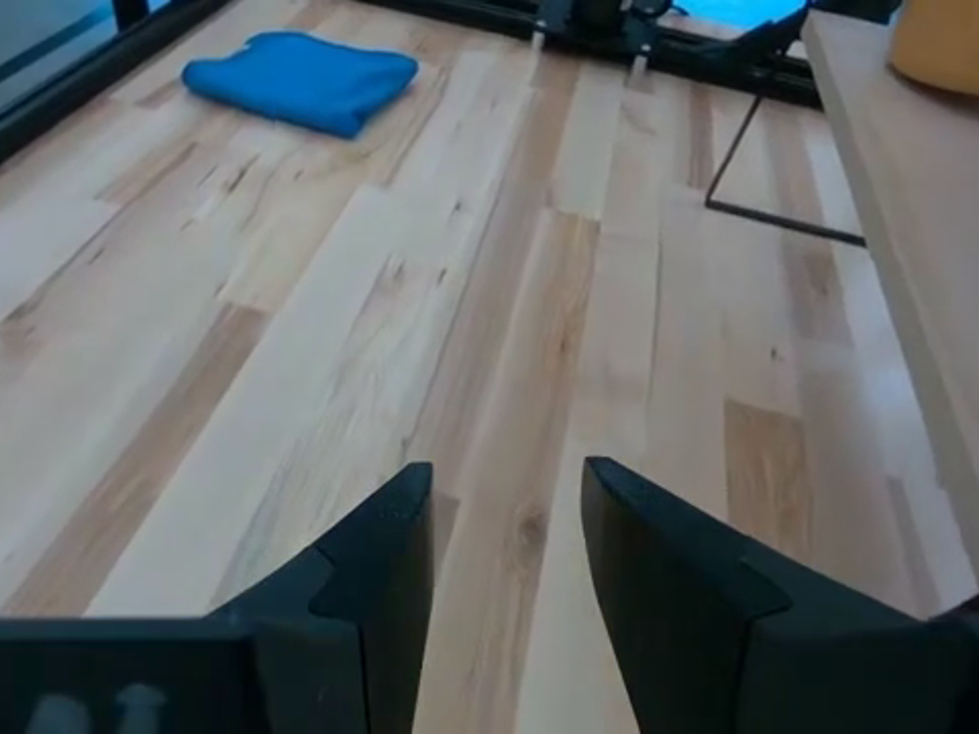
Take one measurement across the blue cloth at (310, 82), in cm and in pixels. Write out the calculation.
Physical span ~ 15.9 cm
Opposite edges: (198, 59), (389, 99)
Apparent span = sqrt((389 - 198)**2 + (99 - 59)**2) = 195 px
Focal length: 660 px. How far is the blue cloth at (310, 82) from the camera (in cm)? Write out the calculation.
Distance = focal length * physical span / apparent span = 660 * 15.9 / 195 = 53.8 cm
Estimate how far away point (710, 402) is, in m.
0.385
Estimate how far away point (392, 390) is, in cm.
35.9
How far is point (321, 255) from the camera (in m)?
0.422
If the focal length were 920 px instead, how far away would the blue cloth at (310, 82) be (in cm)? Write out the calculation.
Distance = focal length * physical span / apparent span = 920 * 15.9 / 195 = 75.0 cm
